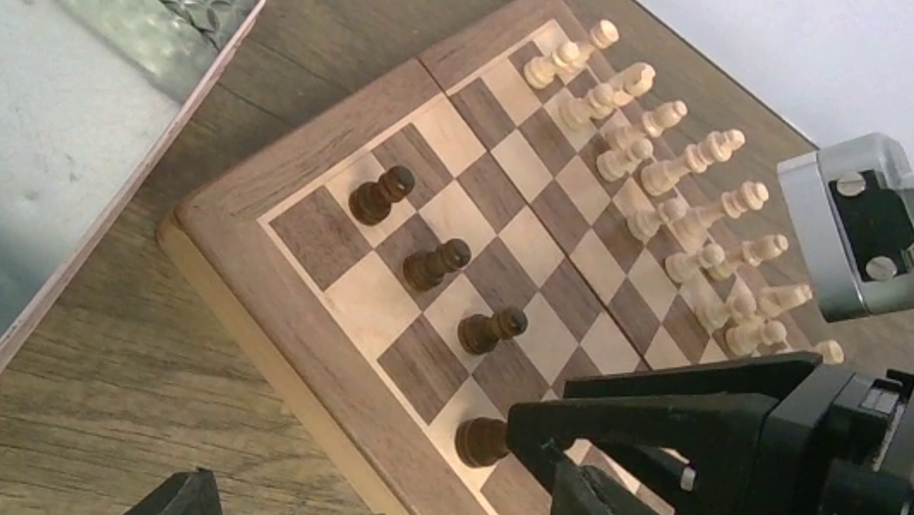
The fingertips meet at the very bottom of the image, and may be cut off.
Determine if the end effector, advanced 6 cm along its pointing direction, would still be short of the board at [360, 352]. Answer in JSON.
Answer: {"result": true}
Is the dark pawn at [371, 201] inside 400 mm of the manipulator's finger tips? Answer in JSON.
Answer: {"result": true}
